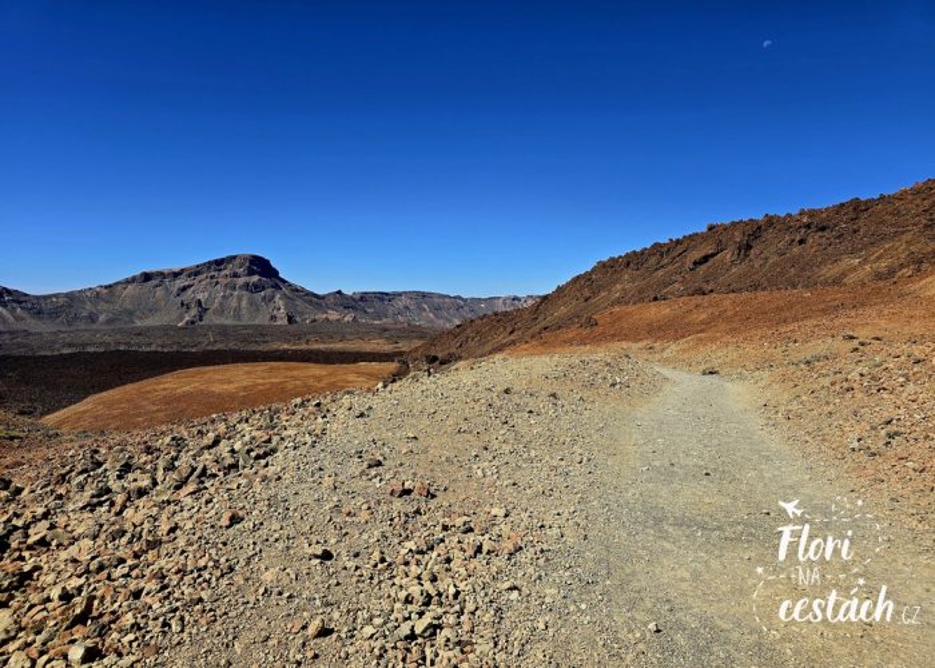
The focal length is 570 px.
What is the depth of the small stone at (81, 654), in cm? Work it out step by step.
Edges: (67, 654), (98, 654)
Physical size ≈ 32.8 cm
Apparent size = 98 - 67 = 31 px
Depth = focal length × physical size / apparent size = 570 × 32.8 / 31 = 603.1 cm
